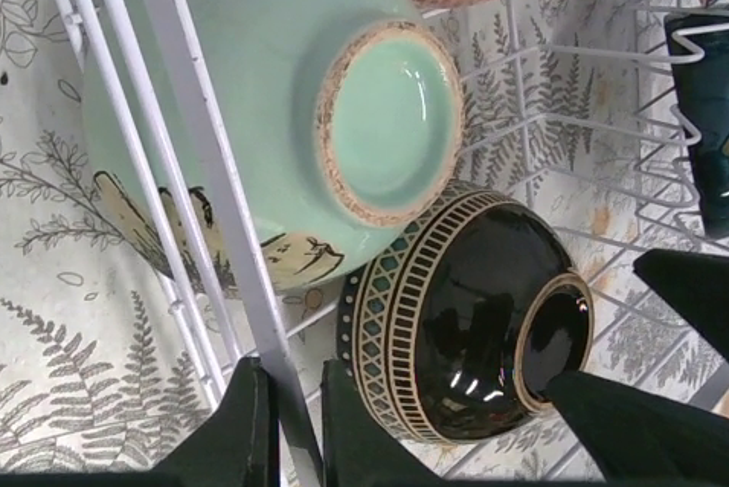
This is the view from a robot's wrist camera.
**Question:** Along the direction of approach, how far does the dish rack at [651, 180] lie ahead of the tips in m?
**Answer:** 0.264 m

**Question:** I want to know the distance between the gripper fingertips and the mint green bowl at [333, 70]. Report lengths in m.
**Answer:** 0.070 m

**Question:** Left/right offset of the dish rack at [651, 180] with respect to the end effector in m?
**Answer:** 0.238 m to the right

